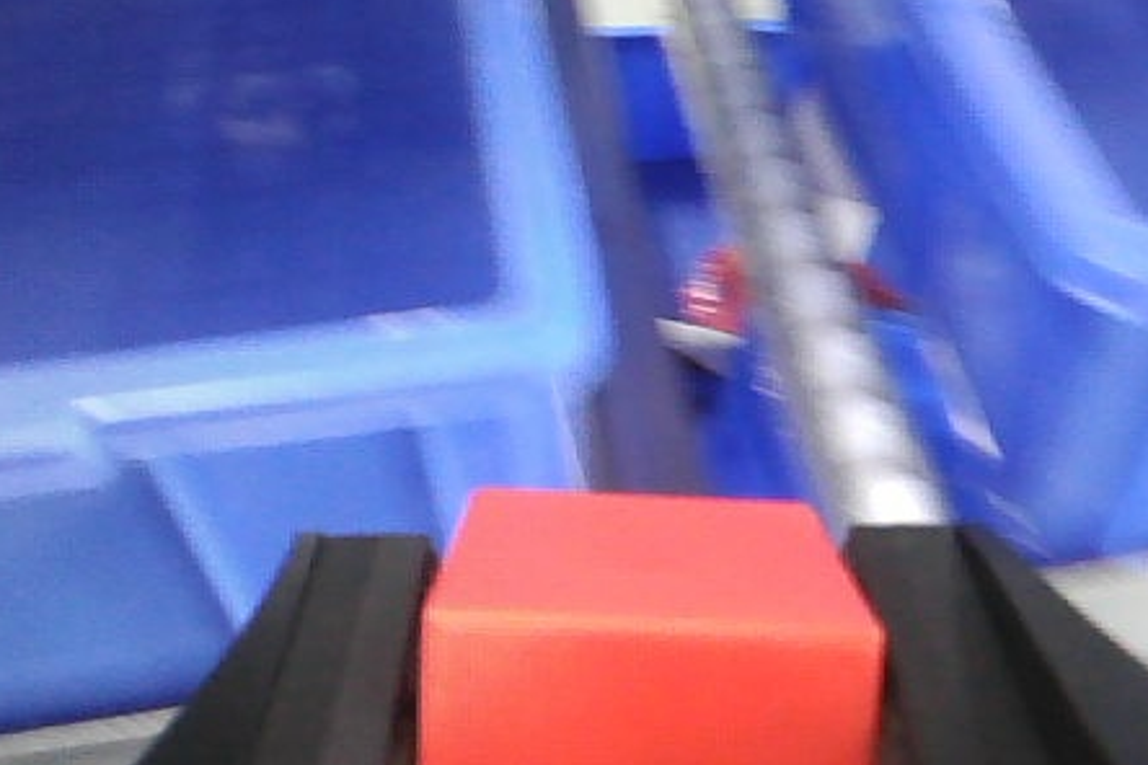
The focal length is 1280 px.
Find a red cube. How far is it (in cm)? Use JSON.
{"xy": [652, 670], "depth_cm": 9.3}
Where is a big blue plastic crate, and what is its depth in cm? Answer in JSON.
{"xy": [200, 251], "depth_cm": 57.6}
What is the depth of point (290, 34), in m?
0.693
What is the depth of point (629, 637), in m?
0.092
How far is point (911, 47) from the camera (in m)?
0.442
